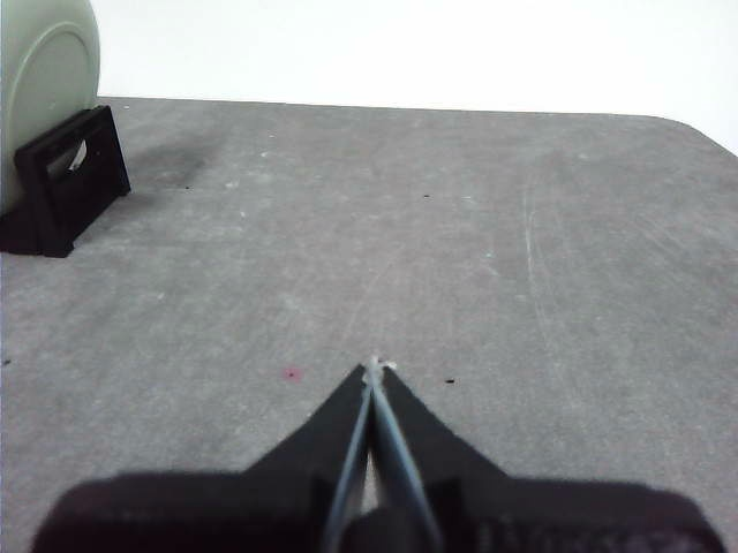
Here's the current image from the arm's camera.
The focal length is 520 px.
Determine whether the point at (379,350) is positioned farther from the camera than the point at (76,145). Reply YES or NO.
NO.
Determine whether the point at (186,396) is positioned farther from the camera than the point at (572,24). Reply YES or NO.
NO.
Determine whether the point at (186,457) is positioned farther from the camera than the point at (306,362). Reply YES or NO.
NO.
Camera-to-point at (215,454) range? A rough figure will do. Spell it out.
Twenty-five centimetres.
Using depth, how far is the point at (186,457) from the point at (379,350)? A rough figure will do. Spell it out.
Twelve centimetres.
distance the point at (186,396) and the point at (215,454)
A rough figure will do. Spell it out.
Four centimetres.
